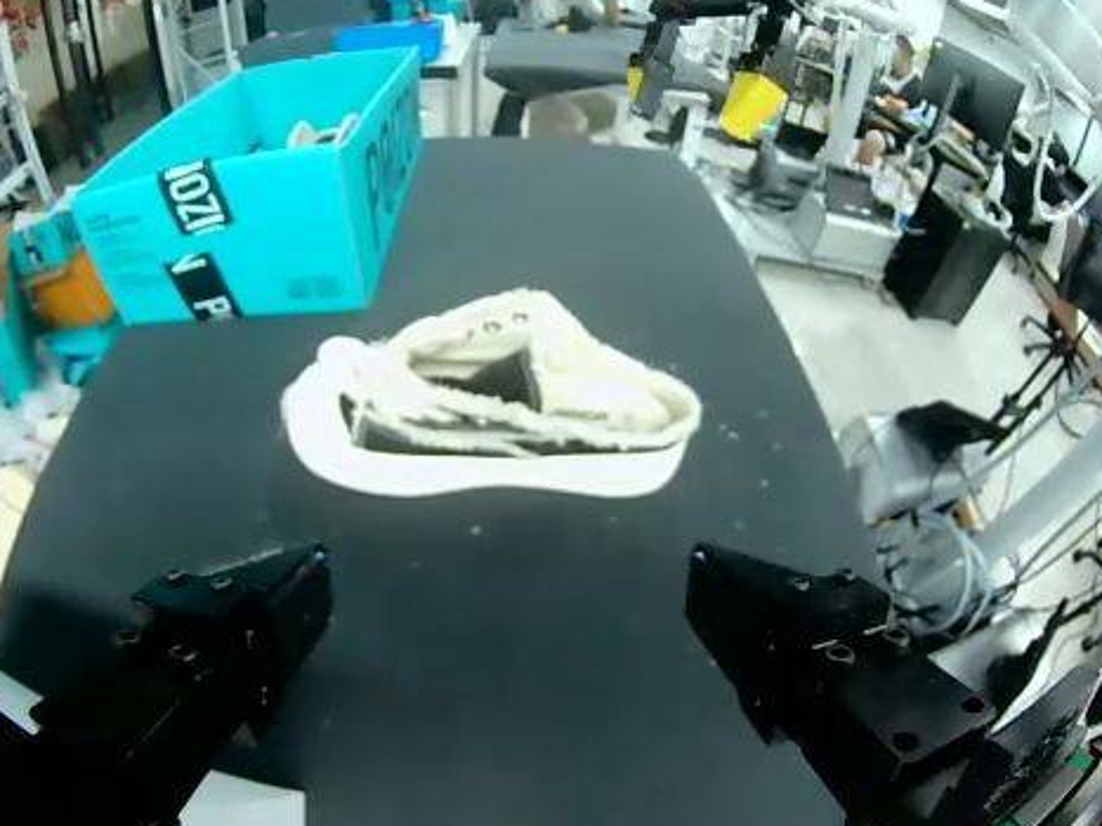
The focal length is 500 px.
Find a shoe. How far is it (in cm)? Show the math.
Position in the image: (423, 425)
Edge pixels: (491, 483), (493, 297)
Size in the image = √((493 − 491)² + (483 − 297)²) = 186 px
Physical size ≈ 11.0 cm
Depth = focal length × physical size ÷ size in the image = 500 × 11.0 ÷ 186 = 29.6 cm
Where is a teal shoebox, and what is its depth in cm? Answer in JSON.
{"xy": [206, 223], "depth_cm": 33.9}
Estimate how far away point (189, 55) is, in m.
2.428
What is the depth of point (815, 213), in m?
1.634
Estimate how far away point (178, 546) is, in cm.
27.1
